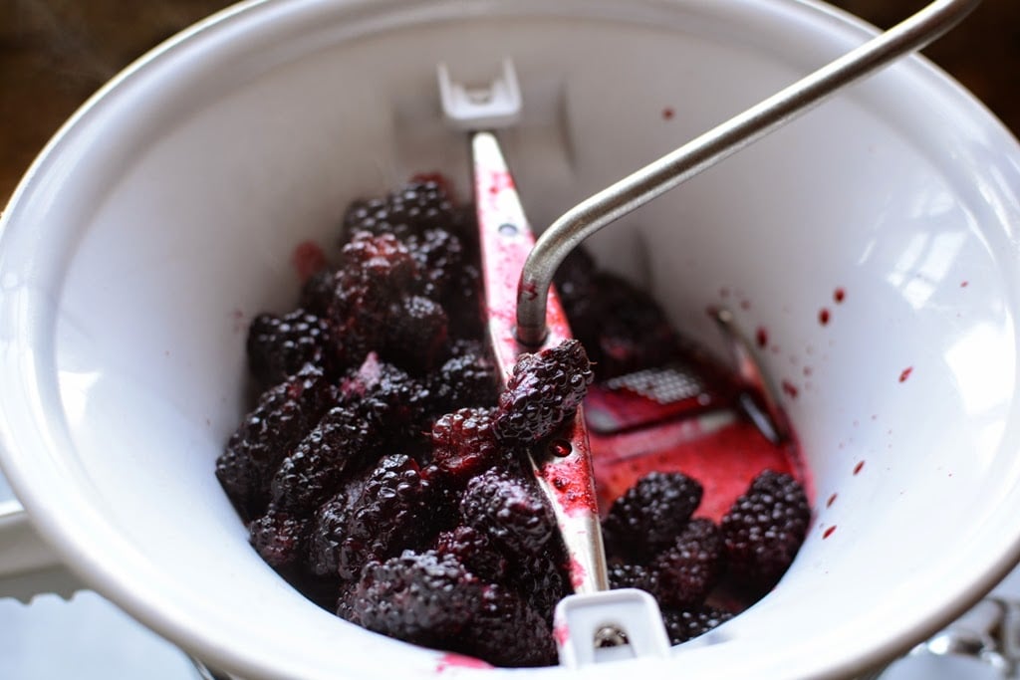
What is the distance between the camera and the dark purple blackberry @ (271,438)? Reply in plain English. Close to 26.6 centimeters.
What's the range from the camera to the white plastic clip on rim @ (609,627)? Reply in plain English. Close to 22.0 centimeters.
Please verify whether the lens is less than 13 centimeters from the surface at (921,383). Write 1 for yes and 0 for no. 0
Give me the depth of the surface at (338,517). Reply in plain English. Around 24.8 centimeters.
Find the distance between the surface at (269,483) and the camera. Reply in plain English. Maybe 26.4 centimeters.
Compute the depth of the surface at (4,555) in camera coordinates. Reply in plain English. The depth is 25.4 centimeters.
Kindly provide the distance between the white plastic clip on rim @ (609,627) and the dark purple blackberry @ (271,438). Reply in plain English. 8.1 centimeters
